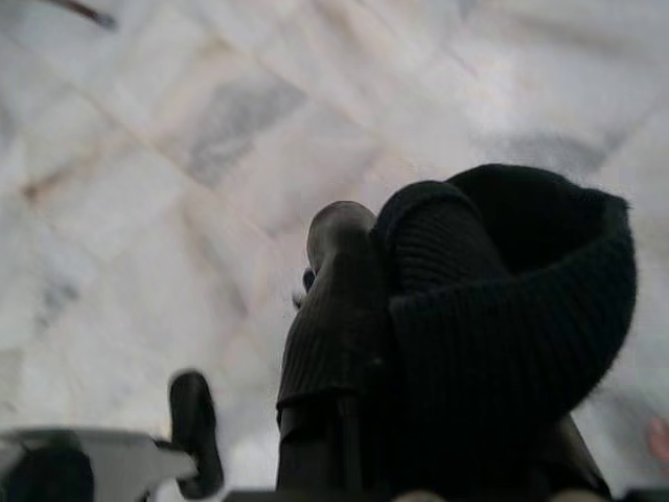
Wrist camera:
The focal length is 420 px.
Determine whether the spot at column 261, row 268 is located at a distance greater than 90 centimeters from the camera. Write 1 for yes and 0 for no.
0
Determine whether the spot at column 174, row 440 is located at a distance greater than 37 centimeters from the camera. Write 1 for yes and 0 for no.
1
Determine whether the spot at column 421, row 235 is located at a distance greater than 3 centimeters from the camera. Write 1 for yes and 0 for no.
1
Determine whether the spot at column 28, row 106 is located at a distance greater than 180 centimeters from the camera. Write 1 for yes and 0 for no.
0
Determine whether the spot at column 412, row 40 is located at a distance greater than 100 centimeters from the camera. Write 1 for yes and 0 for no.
0
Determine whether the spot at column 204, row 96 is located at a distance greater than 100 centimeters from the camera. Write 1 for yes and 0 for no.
0
